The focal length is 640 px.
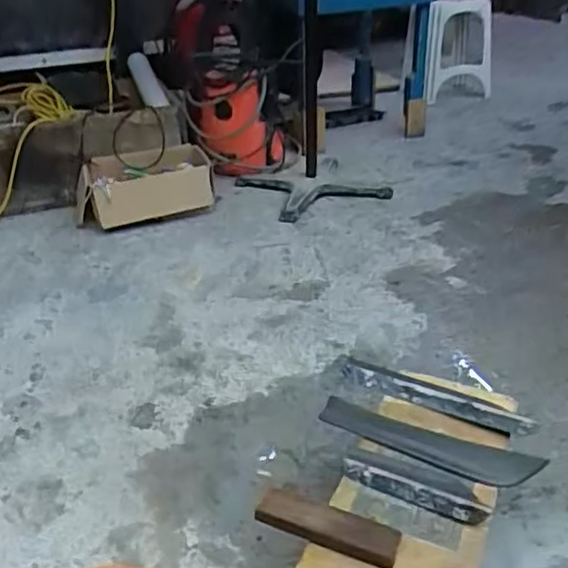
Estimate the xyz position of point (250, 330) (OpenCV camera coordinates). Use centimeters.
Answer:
(-7.4, 10.2, 139.7)

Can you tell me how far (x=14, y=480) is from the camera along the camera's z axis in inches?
41.23

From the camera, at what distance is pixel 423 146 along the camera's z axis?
225.9cm

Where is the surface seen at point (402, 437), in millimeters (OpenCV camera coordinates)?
(154, 199, 833)

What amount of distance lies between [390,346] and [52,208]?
1154 mm

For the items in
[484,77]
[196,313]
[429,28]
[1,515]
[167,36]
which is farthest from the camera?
[484,77]

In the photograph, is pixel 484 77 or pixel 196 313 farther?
pixel 484 77

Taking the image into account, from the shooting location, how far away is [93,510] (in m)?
0.986

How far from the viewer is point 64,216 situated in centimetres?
188.0

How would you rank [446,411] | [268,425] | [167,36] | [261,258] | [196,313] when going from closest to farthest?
[446,411] → [268,425] → [196,313] → [261,258] → [167,36]

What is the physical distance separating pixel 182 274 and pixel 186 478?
0.671m

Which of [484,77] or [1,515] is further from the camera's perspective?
[484,77]

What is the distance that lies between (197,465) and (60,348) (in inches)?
18.67

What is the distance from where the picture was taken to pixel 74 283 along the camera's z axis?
5.207ft

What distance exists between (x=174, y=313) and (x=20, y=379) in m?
0.361

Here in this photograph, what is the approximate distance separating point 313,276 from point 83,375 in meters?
0.610

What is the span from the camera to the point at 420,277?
155.4cm

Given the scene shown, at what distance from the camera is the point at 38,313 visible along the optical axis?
4.879ft

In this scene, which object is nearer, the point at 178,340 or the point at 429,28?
the point at 178,340

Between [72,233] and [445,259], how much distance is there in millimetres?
1040

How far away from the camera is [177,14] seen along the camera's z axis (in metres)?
1.949

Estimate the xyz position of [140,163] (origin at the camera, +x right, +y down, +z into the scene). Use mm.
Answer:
(-459, -385, 2029)
